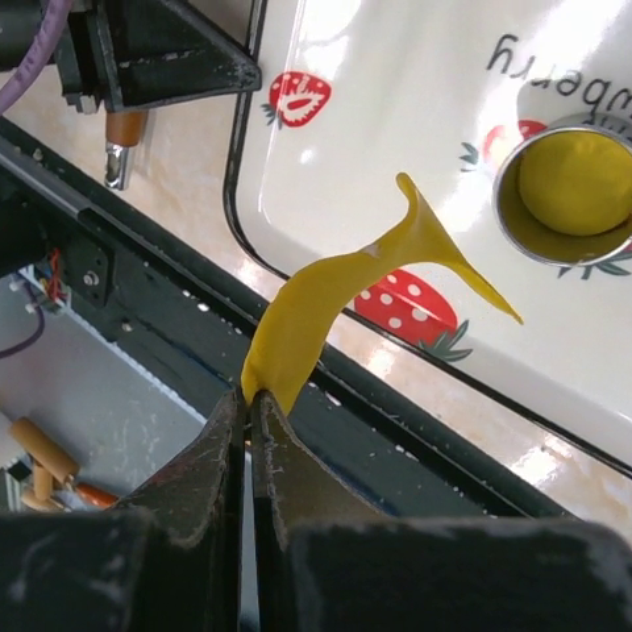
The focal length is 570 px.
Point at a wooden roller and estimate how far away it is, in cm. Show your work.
Pixel: (42, 448)
Edges: (14, 422), (73, 477)
Span in the image = √((73 - 14)² + (477 - 422)²) = 81 px
Actual span ≈ 10.9 cm
Depth = focal length × actual span / span in the image = 570 × 10.9 / 81 = 76.7 cm
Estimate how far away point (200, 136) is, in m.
0.378
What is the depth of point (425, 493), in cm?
41.0
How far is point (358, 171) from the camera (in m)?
0.323
